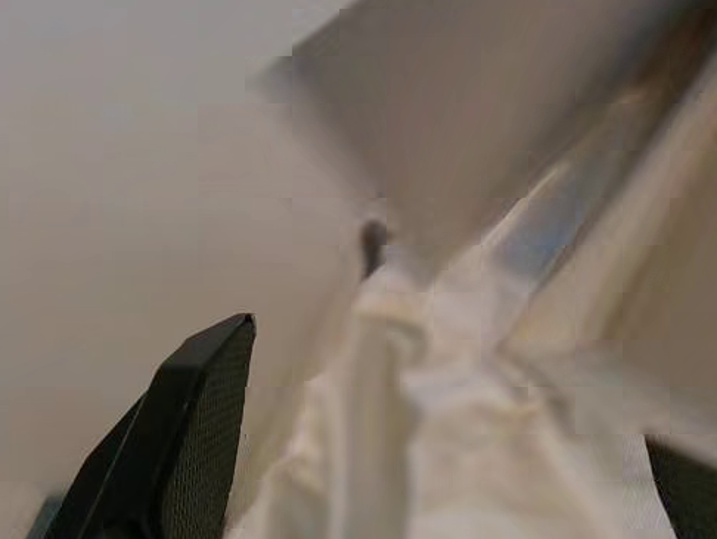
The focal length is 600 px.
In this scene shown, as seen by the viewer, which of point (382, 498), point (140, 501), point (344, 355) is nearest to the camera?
point (140, 501)

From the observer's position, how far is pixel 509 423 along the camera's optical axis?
219mm

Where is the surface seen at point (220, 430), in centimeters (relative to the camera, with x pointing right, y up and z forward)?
(-2.0, -2.4, 8.9)

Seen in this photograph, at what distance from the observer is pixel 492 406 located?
23.1cm

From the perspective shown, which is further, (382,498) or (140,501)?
(382,498)

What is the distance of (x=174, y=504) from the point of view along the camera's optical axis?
74 millimetres

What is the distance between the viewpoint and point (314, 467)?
10.56 inches

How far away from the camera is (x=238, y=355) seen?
101mm

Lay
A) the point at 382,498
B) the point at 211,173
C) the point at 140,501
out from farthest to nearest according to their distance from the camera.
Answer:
the point at 211,173
the point at 382,498
the point at 140,501

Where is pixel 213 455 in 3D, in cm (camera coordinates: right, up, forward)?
(-2.1, -2.6, 8.6)

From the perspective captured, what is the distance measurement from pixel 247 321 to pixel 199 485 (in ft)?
0.110

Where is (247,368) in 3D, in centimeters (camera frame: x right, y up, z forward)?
(-1.9, -1.7, 10.5)

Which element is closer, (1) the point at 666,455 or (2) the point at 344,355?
(1) the point at 666,455

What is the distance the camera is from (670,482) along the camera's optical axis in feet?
0.290

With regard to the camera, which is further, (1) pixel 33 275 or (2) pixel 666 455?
(1) pixel 33 275

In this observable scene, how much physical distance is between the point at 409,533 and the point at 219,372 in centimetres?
16.8

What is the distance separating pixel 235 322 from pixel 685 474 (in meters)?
0.076

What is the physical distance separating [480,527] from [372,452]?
0.226ft

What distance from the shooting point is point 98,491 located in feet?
0.233

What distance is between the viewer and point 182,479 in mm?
76

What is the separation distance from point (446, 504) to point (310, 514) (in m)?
0.064

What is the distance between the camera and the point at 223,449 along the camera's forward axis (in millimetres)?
90
